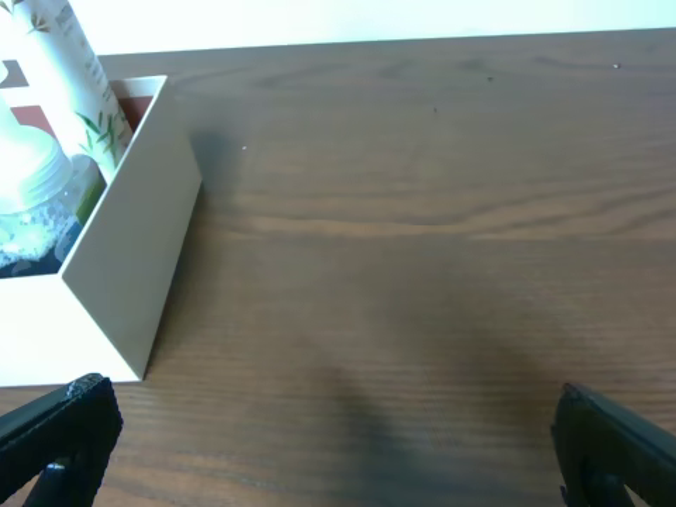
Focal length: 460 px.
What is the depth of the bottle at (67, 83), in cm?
28.7
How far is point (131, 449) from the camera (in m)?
0.231
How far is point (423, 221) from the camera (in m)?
0.331
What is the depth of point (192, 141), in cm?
43.3
